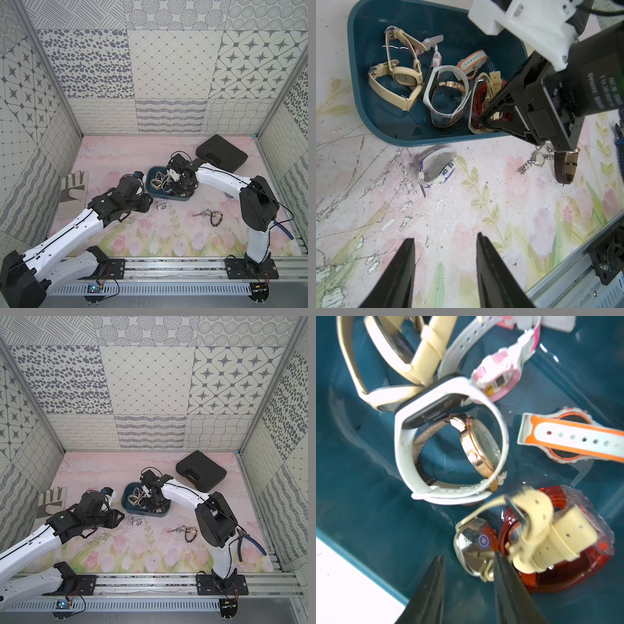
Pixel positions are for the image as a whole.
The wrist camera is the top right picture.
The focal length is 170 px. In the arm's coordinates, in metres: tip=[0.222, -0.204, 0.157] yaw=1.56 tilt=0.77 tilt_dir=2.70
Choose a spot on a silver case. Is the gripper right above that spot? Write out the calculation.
Silver case: pixel (493, 80)
Where the gripper would land: (405, 214)
Gap right in the image ≈ 0.107 m
Gap up in the image ≈ 0.171 m
Image right, in the arm's axes = (cos(yaw), sin(yaw)) = (cos(1.56), sin(1.56)) = (0.011, 1.000)
Image up, in the arm's axes = (-sin(yaw), cos(yaw)) = (-1.000, 0.011)
Move = gap right × image right + gap up × image up = 0.107 × (0.011, 1.000) + 0.171 × (-1.000, 0.011) = (-0.170, 0.109) m
New position = tip + move = (0.222, -0.204) + (-0.170, 0.109) = (0.052, -0.095) m
Length of the move = √((-0.170)² + 0.109²) = 0.202 m
Lined up (within 0.02 m)? 0.202 ≥ 0.02, so no
